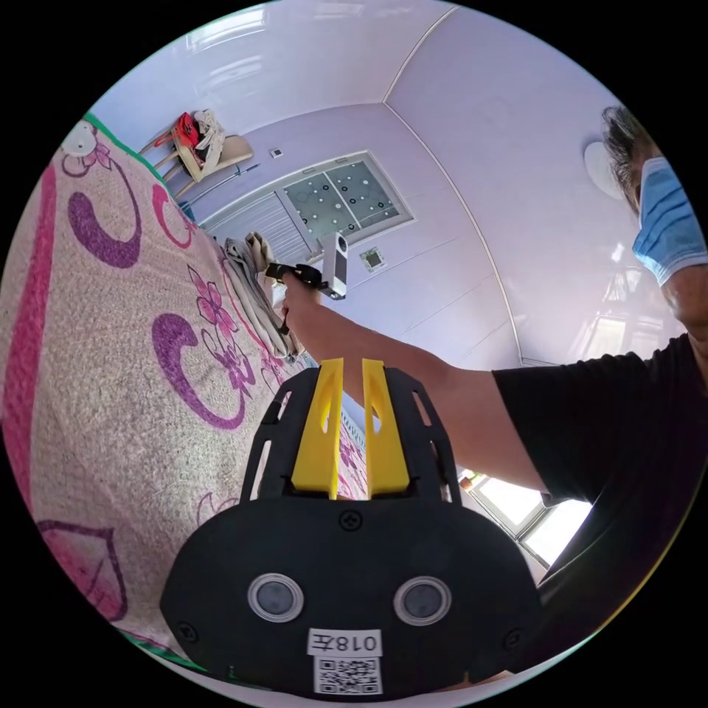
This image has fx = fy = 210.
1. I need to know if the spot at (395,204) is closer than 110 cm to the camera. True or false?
False.
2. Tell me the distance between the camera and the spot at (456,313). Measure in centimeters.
249
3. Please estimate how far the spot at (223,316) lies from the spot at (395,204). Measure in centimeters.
257
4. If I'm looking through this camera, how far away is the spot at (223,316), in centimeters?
42
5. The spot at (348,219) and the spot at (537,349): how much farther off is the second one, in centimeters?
53
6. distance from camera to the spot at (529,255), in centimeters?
189
